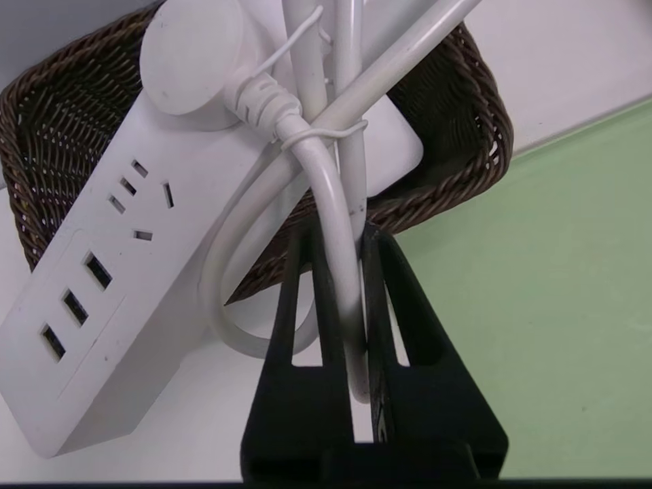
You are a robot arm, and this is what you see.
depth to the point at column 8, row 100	29.0 cm
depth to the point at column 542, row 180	33.3 cm
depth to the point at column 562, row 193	32.9 cm
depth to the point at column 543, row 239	32.5 cm
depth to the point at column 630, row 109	32.9 cm
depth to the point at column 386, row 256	13.6 cm
